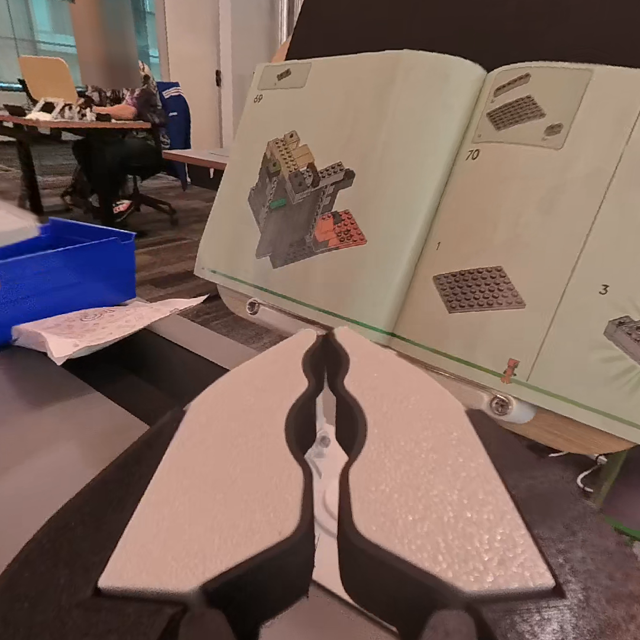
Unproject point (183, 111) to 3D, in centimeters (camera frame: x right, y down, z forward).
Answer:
(-108.3, -162.3, 399.3)

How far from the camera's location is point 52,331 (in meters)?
0.580

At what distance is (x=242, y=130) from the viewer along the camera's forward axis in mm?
403

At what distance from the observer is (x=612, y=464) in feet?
1.107

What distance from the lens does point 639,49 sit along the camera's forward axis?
0.261 meters

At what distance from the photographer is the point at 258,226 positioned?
372 mm

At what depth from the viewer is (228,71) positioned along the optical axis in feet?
16.654

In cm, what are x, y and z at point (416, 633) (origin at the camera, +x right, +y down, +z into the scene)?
(1.4, 4.7, 6.6)

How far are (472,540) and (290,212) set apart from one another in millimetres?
308

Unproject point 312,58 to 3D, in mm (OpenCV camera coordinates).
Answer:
(-5, -185, 364)

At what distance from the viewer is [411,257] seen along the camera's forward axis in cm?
30.5

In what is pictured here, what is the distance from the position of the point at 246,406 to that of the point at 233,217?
31.7 centimetres

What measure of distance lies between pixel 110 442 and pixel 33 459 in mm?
66

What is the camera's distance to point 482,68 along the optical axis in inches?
11.89

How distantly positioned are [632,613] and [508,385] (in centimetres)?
21.0

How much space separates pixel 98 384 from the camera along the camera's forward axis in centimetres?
55.8
